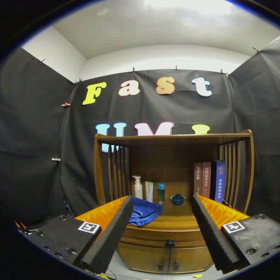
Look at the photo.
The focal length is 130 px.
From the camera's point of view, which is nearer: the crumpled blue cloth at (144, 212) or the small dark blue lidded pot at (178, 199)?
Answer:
the crumpled blue cloth
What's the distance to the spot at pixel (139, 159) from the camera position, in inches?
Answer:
30.1 in
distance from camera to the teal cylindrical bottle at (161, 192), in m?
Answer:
0.605 m
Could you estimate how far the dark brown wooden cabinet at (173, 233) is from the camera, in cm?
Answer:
31.5 cm
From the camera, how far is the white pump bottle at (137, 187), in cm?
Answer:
62.9 cm
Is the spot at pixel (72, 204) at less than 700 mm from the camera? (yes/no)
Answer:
no
